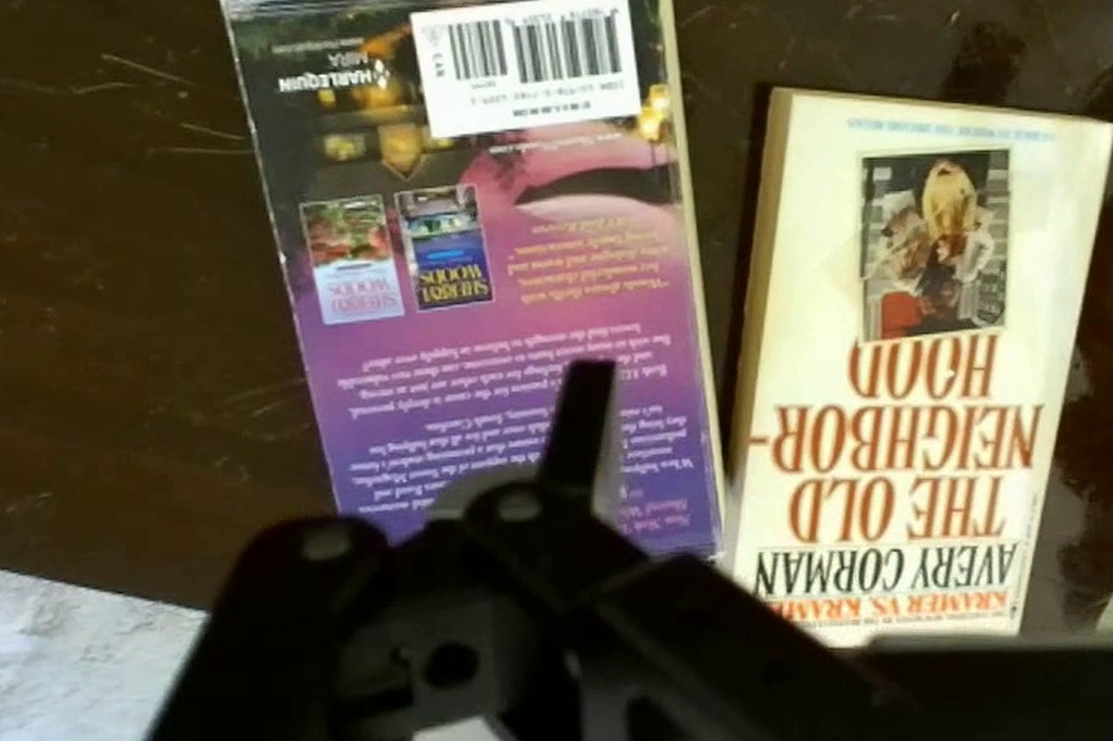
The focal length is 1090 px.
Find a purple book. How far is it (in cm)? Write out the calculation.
Position in the image: (488, 315)
Endpoints: (287, 290), (697, 247)
Size in the image = √((697 - 287)² + (290 - 247)²) = 412 px
Physical size ≈ 10.8 cm
Distance from the camera = focal length · physical size / size in the image = 1090 · 10.8 / 412 = 28.6 cm
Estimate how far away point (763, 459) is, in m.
0.328
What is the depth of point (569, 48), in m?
0.278
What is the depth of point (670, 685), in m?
0.085
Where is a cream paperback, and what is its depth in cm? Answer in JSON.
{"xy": [892, 357], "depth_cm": 33.1}
